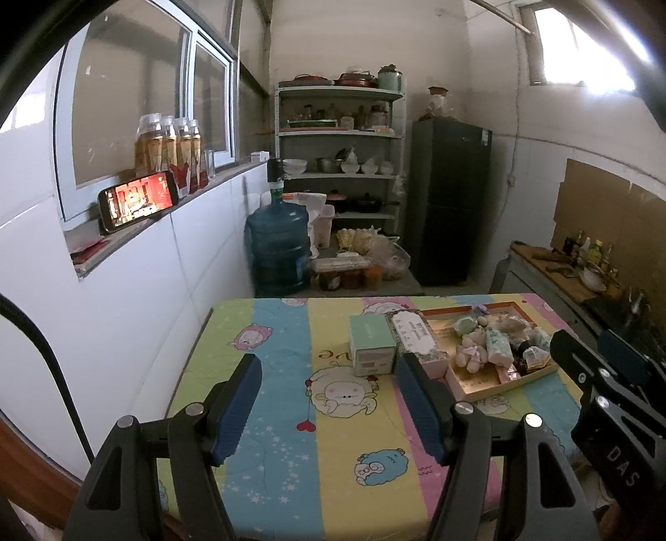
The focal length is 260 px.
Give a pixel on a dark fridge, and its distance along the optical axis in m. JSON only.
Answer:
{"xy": [452, 204], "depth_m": 1.804}

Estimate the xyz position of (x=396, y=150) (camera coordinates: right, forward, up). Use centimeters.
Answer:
(53.5, 179.1, 113.8)

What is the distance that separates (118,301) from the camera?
0.845ft

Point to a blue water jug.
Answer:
[276, 249]

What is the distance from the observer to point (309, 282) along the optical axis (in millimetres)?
1213

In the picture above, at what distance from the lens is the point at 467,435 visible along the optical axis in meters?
0.06

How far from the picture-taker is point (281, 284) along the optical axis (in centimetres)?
114.5

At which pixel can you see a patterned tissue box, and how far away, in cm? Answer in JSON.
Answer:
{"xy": [421, 338], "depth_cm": 40.5}

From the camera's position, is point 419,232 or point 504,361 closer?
point 504,361

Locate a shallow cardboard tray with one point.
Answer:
(473, 389)

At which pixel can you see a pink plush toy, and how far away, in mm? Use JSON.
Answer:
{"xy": [469, 354], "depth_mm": 401}

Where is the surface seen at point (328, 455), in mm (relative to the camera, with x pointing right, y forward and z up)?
(-2, 294, -221)

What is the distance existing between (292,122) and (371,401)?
1.91 m

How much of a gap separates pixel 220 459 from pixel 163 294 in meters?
0.42

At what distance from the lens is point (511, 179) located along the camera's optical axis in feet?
5.13

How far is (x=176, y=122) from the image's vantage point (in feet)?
1.21

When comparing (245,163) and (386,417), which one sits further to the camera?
(245,163)

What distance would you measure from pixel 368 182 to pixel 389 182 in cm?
18.3

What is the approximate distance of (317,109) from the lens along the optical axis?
5.846 ft

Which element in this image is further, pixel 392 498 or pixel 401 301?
pixel 401 301

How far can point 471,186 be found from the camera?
1716 millimetres

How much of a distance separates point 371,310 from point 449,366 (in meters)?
0.23

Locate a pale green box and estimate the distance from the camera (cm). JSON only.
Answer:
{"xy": [370, 344], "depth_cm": 38.8}
